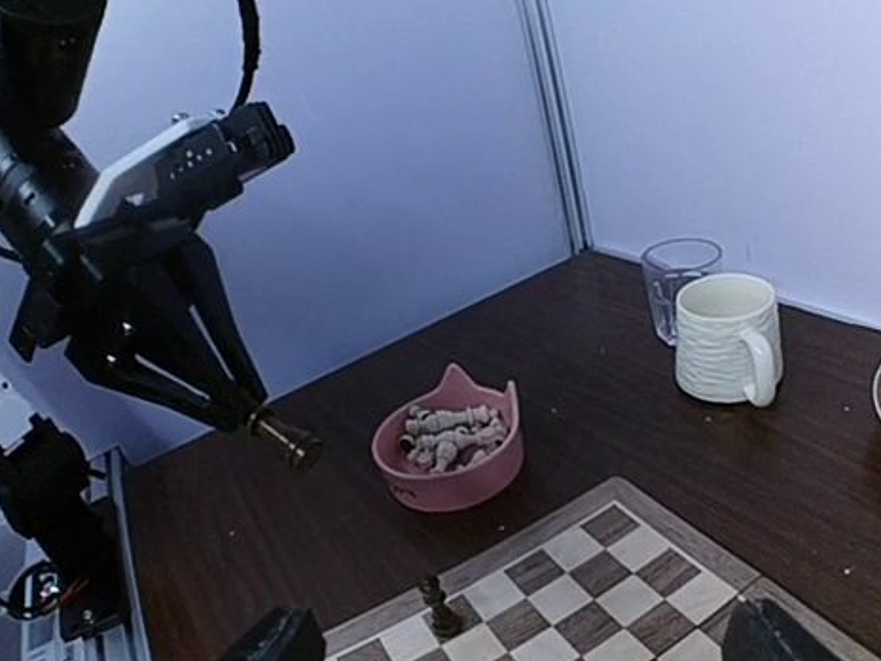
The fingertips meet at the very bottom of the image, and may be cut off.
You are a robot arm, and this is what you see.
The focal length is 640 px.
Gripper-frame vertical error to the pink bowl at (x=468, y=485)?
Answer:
down by 23.9 centimetres
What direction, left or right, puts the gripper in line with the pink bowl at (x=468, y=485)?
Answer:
left
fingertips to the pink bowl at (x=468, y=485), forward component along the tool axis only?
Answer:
about 32.3 centimetres
